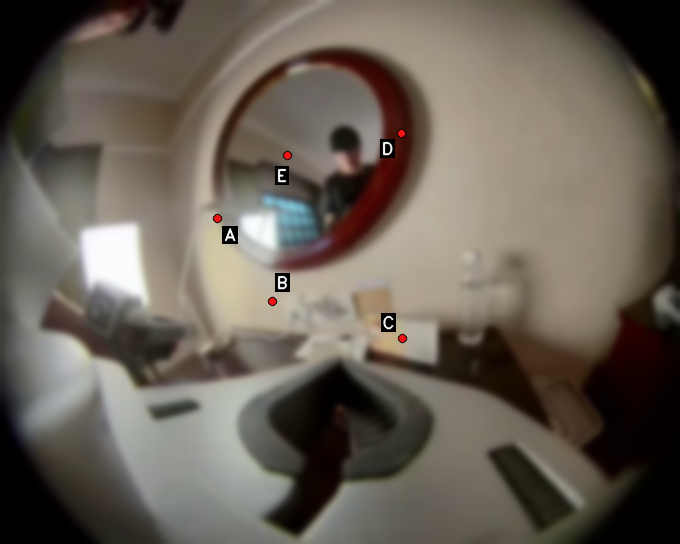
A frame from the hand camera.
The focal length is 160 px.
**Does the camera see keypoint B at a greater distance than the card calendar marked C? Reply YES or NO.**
YES

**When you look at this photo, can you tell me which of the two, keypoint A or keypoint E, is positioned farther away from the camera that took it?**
keypoint A

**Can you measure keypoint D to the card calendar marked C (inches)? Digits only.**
18.5

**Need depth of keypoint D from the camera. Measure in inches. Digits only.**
11.2

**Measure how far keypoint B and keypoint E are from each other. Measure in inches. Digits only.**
20.4

